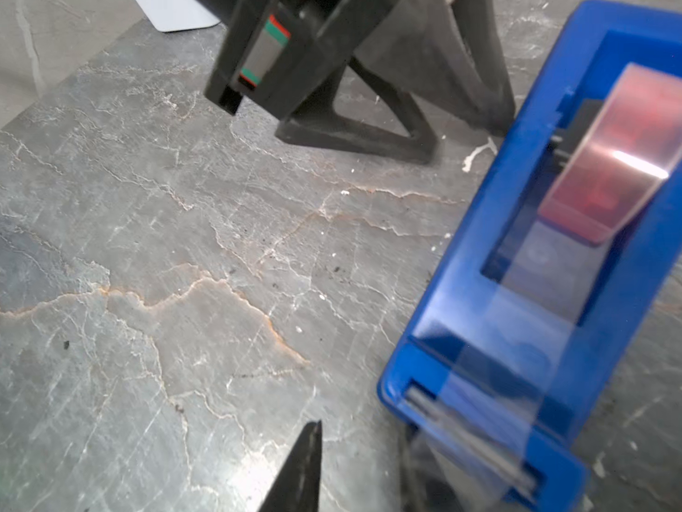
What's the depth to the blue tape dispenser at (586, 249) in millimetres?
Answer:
83 mm.
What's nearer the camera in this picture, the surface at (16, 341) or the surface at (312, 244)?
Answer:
The surface at (312, 244).
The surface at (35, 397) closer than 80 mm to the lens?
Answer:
No.
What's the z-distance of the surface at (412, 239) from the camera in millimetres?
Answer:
158 mm.
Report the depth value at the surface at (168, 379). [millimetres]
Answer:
165 mm.
